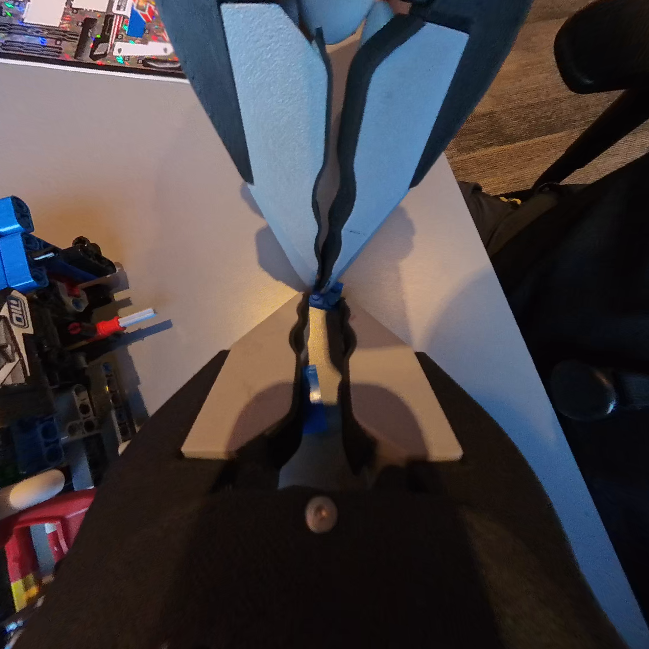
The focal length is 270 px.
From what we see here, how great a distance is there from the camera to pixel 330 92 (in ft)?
0.246

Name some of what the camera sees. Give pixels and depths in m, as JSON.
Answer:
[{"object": "white table", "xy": [140, 175], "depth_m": 0.160}, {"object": "partly built Lego car", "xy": [52, 368], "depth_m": 0.097}, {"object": "glittery printed sheet", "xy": [88, 31], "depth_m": 0.174}]

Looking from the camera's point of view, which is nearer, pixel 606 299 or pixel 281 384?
pixel 281 384

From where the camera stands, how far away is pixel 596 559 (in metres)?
0.140

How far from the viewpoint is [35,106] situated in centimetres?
16.3

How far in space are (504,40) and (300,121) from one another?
0.057 m

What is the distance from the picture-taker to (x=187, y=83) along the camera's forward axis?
0.568 ft

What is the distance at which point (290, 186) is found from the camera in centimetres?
9.4

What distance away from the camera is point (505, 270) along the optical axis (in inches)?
8.41

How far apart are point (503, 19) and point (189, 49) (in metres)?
0.078

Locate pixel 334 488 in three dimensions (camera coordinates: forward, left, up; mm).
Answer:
(139, -5, -84)

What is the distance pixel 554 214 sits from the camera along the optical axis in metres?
0.210

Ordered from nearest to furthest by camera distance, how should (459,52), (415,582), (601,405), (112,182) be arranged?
(415,582)
(459,52)
(601,405)
(112,182)

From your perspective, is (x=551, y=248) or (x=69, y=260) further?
(x=551, y=248)

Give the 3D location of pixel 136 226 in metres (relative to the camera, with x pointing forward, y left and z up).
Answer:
(0.155, 0.107, 0.055)

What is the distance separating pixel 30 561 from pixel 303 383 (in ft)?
0.400

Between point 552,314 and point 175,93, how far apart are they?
27.0 centimetres

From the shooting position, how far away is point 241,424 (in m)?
0.071
